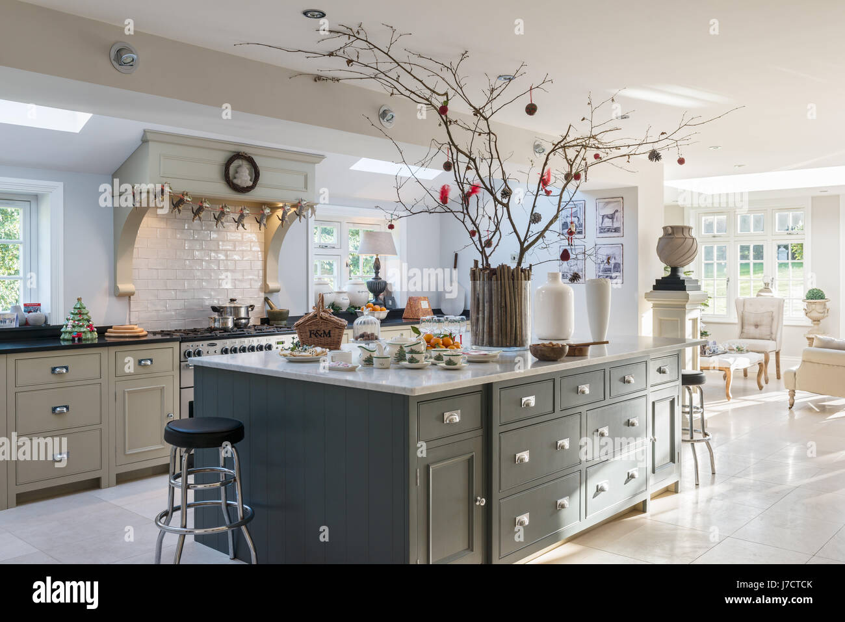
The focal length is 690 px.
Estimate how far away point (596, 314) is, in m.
4.09
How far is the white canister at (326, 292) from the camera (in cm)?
678.9
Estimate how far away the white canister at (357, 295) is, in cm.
700.0
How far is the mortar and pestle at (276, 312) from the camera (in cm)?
607.4
